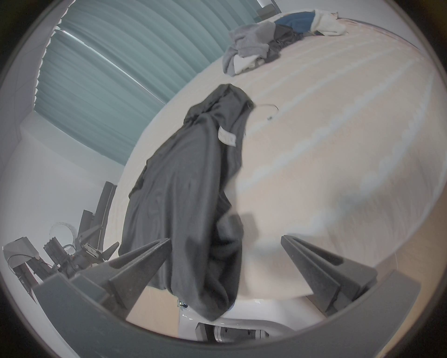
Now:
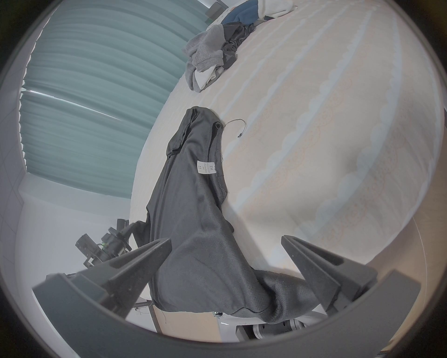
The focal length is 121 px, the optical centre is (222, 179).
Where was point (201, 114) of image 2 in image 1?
[233, 93]
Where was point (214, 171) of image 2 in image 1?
[233, 144]
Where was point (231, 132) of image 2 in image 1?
[261, 114]
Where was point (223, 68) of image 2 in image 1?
[264, 61]
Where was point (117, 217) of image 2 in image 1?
[106, 179]
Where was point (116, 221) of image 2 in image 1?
[103, 183]
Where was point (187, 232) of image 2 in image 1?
[181, 201]
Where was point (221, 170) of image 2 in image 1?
[240, 145]
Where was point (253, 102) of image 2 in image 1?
[290, 94]
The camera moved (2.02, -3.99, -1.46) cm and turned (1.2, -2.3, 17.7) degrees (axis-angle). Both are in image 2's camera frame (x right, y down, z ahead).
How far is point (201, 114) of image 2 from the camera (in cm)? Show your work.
Same point in image 1: (233, 93)
Lens distortion: too large to triangulate
Estimated depth ≈ 26.7 cm
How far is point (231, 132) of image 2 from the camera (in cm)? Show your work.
Same point in image 1: (261, 114)
Lens distortion: too large to triangulate
Estimated depth ≈ 19.1 cm
